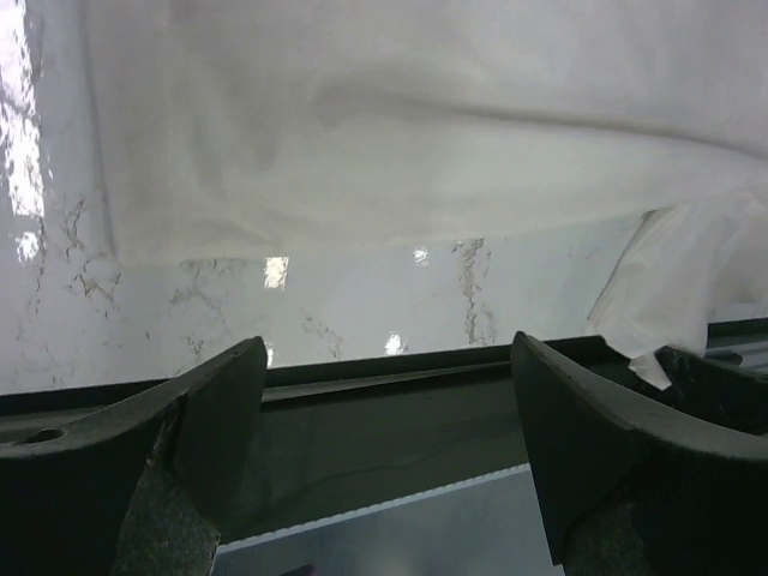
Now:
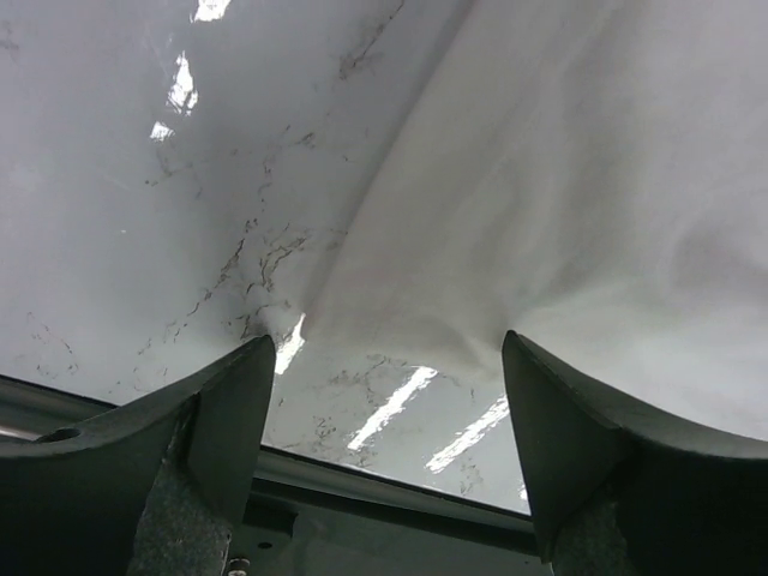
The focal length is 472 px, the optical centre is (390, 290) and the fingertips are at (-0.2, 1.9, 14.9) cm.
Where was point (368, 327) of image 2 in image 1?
[159, 243]
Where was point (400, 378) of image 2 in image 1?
[220, 279]
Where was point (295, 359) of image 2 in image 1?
[128, 292]
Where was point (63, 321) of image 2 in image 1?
out of view
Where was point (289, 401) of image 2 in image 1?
[154, 332]
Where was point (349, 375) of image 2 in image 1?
[182, 291]
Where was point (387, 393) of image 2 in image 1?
[218, 294]
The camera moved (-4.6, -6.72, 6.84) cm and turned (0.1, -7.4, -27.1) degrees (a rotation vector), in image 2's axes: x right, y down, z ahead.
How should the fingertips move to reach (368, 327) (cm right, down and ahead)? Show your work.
Match in image 1: (159, 243)
Lens distortion: small
With the camera's turn undone = (159, 243) rotated by (-0.1, 7.4, 27.1) degrees = (272, 164)
Shift in y = 164 - 327 = -163 px
Pixels from centre = 164 - 290 = -126 px
Depth = (focal length * move down - pixels from centre * move ahead) / shift = (472 * (-6.72) - (-126) * 6.84) / (-163) = (-3171.84 - (-861.84)) / (-163) = -2310 / (-163) = 14.2 cm
Right of the camera = (x - centre x) * depth / focal length = (368 - 390) * 14.2 / 472 = -0.7 cm
Down from the camera = (y - centre y) * depth / focal length = (327 - 290) * 14.2 / 472 = 1.1 cm
From the fingertips = (right, down, depth) - fingertips = (-0.7, 1.1, 14.2) - (-0.2, 1.9, 14.9) = (-0.5, -0.8, -0.7) cm
Would the fingertips close on that exact spot? maybe
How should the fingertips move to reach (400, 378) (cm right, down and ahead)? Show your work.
Match in image 1: (220, 279)
Lens distortion: small
With the camera's turn undone = (220, 279) rotated by (-0.1, 7.4, 27.1) degrees = (306, 220)
Shift in y = 220 - 378 = -158 px
Pixels from centre = 220 - 290 = -70 px
Depth = (focal length * move down - pixels from centre * move ahead) / shift = (472 * (-6.72) - (-70) * 6.84) / (-158) = (-3171.84 - (-478.8)) / (-158) = -2693.04 / (-158) = 17.0 cm
Right of the camera = (x - centre x) * depth / focal length = (400 - 390) * 17.0 / 472 = 0.4 cm
Down from the camera = (y - centre y) * depth / focal length = (378 - 290) * 17.0 / 472 = 3.2 cm
From the fingertips = (right, down, depth) - fingertips = (0.4, 3.2, 17.0) - (-0.2, 1.9, 14.9) = (0.6, 1.3, 2.1) cm
Would the fingertips close on that exact spot? no
